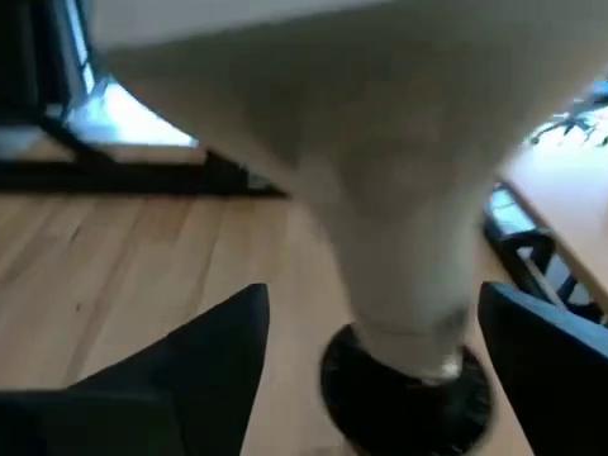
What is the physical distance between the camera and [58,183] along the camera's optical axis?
59.3cm

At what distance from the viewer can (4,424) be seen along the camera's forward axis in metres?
0.038

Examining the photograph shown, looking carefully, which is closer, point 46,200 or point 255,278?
point 255,278

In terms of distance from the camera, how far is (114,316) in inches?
16.30

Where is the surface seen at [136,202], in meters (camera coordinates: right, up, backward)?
(-0.229, 0.036, -0.584)

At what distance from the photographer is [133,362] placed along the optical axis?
0.068 meters

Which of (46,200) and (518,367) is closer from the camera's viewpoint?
(518,367)

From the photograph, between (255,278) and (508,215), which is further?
(508,215)

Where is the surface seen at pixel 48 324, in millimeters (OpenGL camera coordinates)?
(-238, -91, -403)

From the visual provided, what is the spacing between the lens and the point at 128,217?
21.81 inches

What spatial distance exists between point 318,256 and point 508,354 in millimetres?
417

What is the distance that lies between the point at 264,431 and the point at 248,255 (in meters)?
0.220

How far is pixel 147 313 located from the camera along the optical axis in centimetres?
41.8

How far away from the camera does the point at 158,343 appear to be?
0.243 feet

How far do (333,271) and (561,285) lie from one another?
0.978ft

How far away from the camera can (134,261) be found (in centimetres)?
48.3

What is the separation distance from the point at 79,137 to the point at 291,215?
0.300 metres

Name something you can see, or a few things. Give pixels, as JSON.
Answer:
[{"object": "black socket", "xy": [403, 380]}]
